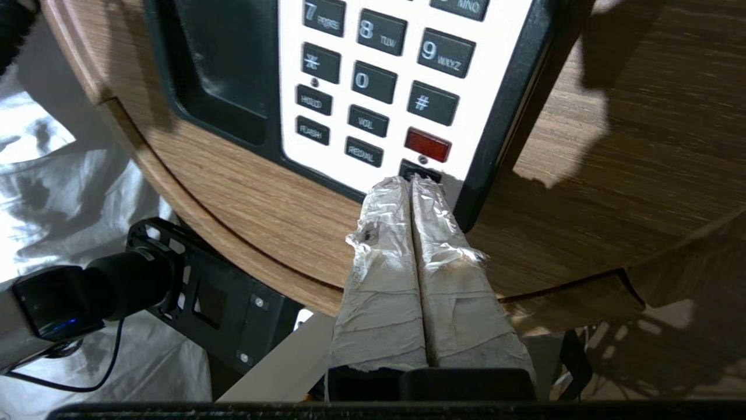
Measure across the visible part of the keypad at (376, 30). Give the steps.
Real span ≈ 1.4 cm
Opposite edges: (358, 25), (404, 39)
Apparent span = √((404 - 358)² + (39 - 25)²) = 48 px
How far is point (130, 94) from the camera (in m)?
0.229
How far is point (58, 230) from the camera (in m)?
0.567
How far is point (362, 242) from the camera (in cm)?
9.5
